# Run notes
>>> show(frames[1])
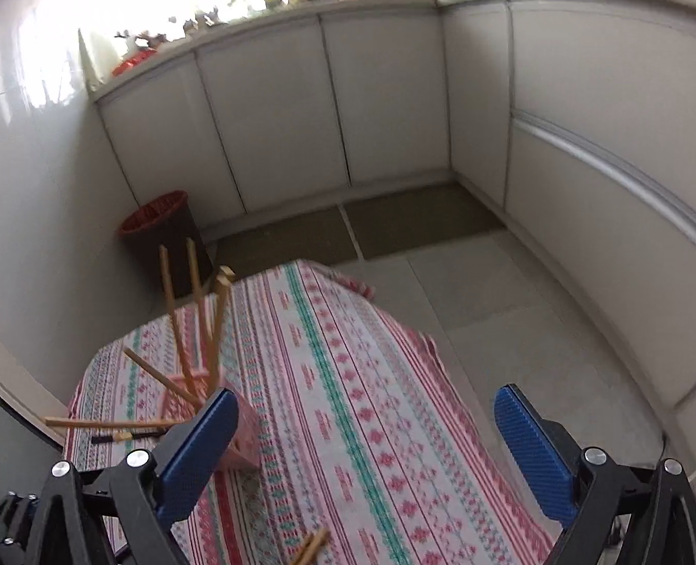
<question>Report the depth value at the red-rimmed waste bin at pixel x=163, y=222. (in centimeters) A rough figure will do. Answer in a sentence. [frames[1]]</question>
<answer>The red-rimmed waste bin at pixel x=163, y=222 has a depth from the camera of 80 centimetres.</answer>
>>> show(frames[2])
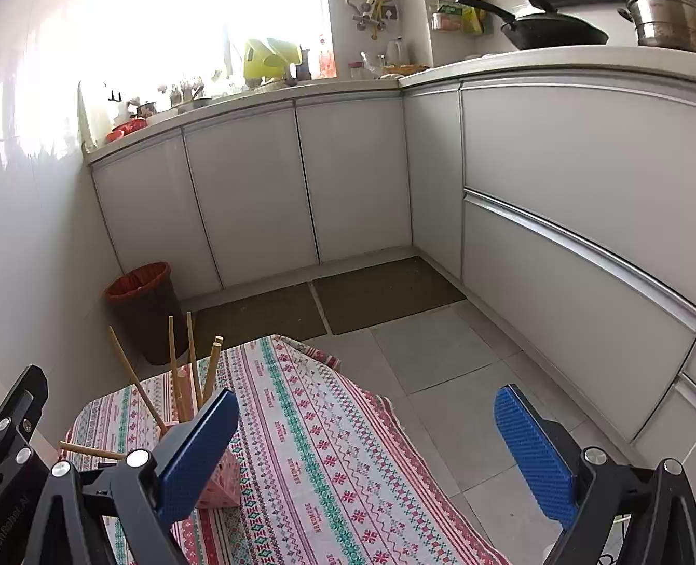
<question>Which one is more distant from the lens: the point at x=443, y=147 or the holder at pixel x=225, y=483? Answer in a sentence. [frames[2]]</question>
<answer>Out of the point at x=443, y=147 and the holder at pixel x=225, y=483, the one further from the camera is the point at x=443, y=147.</answer>
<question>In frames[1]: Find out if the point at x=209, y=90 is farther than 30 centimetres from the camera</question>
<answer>yes</answer>
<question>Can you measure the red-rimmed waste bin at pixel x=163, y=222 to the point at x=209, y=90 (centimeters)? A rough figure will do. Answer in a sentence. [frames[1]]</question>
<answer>The 3D distance between the red-rimmed waste bin at pixel x=163, y=222 and the point at x=209, y=90 comes to 44 centimetres.</answer>
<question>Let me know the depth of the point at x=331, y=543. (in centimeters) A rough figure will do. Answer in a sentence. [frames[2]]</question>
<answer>The point at x=331, y=543 is at a depth of 25 centimetres.</answer>
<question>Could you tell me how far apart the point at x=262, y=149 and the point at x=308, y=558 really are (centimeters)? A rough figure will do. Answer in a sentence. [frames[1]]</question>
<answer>A string stretched from the point at x=262, y=149 to the point at x=308, y=558 would measure 107 centimetres.</answer>
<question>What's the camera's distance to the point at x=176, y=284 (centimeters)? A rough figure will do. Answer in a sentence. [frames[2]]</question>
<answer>Relative to the camera, the point at x=176, y=284 sits at a depth of 113 centimetres.</answer>
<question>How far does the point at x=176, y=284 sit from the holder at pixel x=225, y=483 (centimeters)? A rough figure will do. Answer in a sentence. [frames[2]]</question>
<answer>The vector from the holder at pixel x=225, y=483 to the point at x=176, y=284 has a length of 102 centimetres.</answer>
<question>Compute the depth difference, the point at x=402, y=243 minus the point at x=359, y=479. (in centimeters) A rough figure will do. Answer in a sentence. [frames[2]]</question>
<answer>Taking the point at x=359, y=479 as the reference, the point at x=402, y=243 is farther away by 99 centimetres.</answer>
